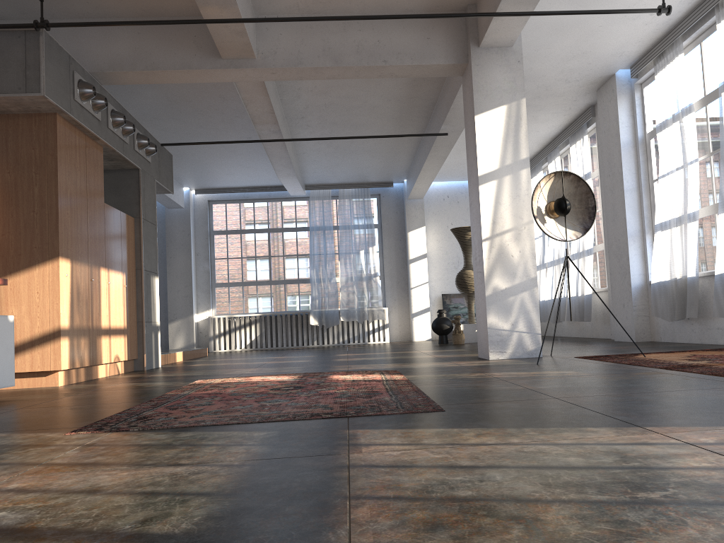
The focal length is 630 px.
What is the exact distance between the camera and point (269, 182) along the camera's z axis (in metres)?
14.9

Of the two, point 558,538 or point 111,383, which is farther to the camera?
point 111,383

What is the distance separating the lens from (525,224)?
271 inches

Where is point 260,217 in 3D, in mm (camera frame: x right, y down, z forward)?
(-3188, -1686, 15572)

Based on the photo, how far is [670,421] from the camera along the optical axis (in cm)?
244

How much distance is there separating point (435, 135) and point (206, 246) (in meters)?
7.85

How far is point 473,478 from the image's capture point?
1728 millimetres

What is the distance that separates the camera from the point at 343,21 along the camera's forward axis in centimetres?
707

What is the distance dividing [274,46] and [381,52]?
120 centimetres

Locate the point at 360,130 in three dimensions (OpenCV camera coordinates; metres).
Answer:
(-0.50, -2.80, 11.34)

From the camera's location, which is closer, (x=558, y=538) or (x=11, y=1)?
(x=558, y=538)

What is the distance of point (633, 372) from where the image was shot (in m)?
4.49

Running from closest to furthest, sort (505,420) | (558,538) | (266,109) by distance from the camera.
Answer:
1. (558,538)
2. (505,420)
3. (266,109)

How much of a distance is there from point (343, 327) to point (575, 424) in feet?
42.2

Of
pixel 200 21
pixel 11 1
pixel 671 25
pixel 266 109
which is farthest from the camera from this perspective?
pixel 266 109

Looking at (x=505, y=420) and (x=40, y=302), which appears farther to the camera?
(x=40, y=302)

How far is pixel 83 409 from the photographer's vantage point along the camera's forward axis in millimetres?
3989

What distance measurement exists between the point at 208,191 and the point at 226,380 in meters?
10.7

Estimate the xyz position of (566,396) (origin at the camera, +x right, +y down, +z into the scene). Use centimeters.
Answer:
(95, 60, 335)

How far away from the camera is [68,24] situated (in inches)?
225

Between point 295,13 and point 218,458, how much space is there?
19.9 ft

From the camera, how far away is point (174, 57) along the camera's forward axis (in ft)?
22.7

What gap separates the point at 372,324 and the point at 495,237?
870cm
